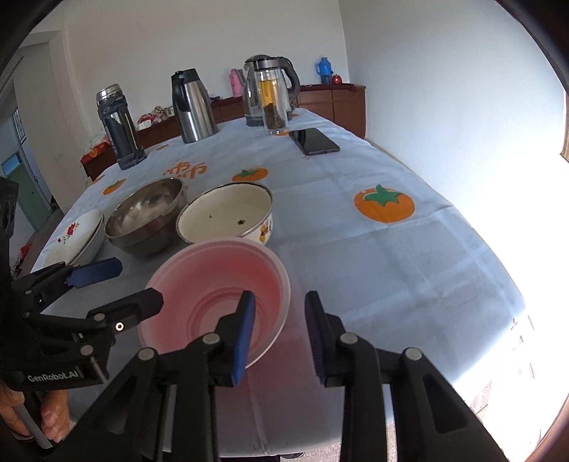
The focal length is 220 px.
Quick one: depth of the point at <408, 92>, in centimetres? 127.2
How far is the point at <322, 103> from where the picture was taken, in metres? 2.005
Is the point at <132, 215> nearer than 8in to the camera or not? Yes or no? no
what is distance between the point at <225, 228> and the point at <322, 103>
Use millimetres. 2365
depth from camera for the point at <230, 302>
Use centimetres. 18.6
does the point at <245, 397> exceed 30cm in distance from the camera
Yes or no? no
